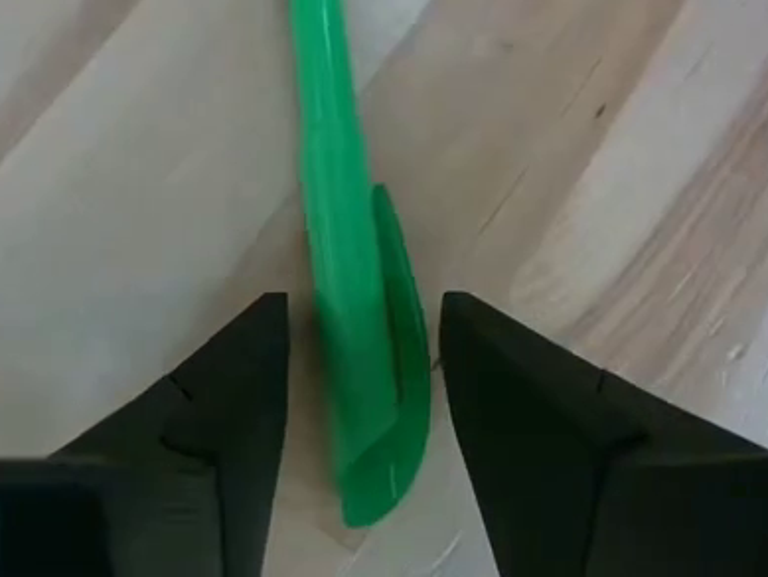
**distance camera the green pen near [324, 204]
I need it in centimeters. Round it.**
11

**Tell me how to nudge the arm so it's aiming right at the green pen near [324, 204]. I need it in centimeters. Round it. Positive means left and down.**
+1, -2

